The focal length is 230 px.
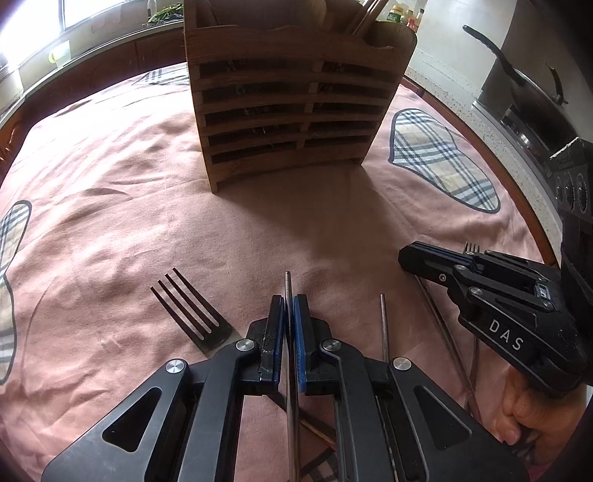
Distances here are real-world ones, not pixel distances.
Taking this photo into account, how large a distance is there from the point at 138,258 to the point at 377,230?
16.6 centimetres

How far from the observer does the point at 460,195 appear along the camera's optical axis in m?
0.196

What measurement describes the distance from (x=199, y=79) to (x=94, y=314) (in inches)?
5.79

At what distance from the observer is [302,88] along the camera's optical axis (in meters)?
0.112

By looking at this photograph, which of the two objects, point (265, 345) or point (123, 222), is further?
point (123, 222)

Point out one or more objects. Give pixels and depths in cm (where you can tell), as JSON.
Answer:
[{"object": "slatted wooden utensil holder", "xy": [296, 100], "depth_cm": 11.8}, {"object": "fork", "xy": [216, 337], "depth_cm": 11.1}, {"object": "dark pan", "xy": [529, 100]}, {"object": "loose metal chopstick", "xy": [384, 323], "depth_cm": 12.3}]

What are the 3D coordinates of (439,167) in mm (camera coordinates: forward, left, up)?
(216, -183, 90)

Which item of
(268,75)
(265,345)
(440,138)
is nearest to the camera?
(265,345)

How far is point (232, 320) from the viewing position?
0.383 feet

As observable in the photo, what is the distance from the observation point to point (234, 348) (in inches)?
2.88

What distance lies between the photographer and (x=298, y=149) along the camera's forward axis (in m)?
0.157

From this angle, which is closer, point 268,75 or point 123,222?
point 268,75

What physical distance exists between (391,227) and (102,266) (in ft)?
0.685

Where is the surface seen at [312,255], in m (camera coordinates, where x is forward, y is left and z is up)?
(0.141, -0.017, -0.007)

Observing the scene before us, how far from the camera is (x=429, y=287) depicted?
140 millimetres

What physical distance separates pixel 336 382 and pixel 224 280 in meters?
0.086

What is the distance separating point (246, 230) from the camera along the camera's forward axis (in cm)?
14.5

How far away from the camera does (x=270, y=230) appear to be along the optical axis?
14.7 centimetres
